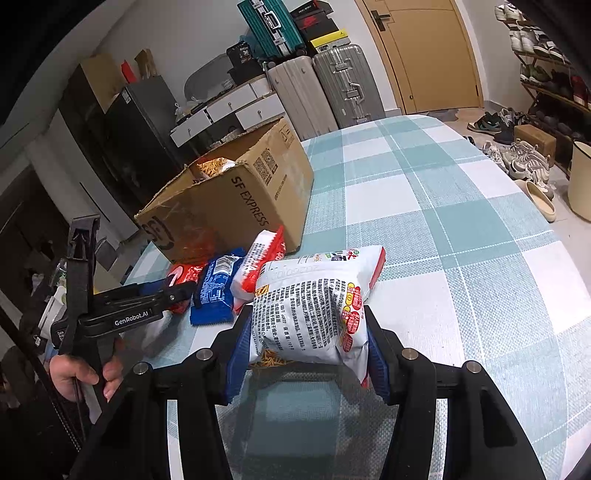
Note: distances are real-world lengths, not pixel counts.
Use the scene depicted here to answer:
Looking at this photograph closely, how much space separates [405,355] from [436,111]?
94.22 inches

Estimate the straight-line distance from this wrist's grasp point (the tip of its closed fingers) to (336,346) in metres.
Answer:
0.039

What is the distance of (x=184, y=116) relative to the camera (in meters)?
1.469

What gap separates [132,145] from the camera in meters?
1.515

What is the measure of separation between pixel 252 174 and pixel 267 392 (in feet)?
0.527

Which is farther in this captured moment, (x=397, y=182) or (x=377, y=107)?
(x=377, y=107)

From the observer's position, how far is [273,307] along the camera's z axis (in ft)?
0.336

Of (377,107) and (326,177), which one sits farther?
(377,107)

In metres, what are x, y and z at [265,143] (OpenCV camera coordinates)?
(-0.038, -0.105, 0.192)

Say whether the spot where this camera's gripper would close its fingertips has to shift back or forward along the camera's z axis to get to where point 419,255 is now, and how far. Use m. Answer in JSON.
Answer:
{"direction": "forward", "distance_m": 0.033}

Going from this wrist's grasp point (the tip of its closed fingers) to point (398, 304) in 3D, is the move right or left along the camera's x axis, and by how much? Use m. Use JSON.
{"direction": "right", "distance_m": 0.062}

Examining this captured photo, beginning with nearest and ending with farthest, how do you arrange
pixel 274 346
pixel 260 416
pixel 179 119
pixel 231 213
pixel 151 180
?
pixel 274 346 → pixel 260 416 → pixel 231 213 → pixel 179 119 → pixel 151 180

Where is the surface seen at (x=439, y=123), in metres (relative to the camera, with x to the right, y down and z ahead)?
(0.249, -0.244, 0.313)

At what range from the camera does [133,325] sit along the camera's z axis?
0.144m

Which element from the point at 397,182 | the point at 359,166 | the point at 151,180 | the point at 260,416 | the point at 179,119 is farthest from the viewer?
the point at 151,180

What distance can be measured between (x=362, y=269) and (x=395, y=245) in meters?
0.083

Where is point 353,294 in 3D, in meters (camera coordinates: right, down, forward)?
(0.021, 0.017, 0.097)

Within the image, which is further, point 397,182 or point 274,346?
point 397,182

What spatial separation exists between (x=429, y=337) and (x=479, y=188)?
171 mm

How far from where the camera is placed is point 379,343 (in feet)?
0.264

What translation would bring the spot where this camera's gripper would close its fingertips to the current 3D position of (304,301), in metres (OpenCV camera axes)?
(-0.001, -0.016, -0.031)

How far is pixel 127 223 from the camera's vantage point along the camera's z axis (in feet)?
7.571

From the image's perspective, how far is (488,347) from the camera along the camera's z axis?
0.307 feet

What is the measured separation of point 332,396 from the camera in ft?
0.387

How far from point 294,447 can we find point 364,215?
0.208 meters

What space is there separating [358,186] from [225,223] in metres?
0.161

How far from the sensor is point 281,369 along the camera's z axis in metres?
0.144
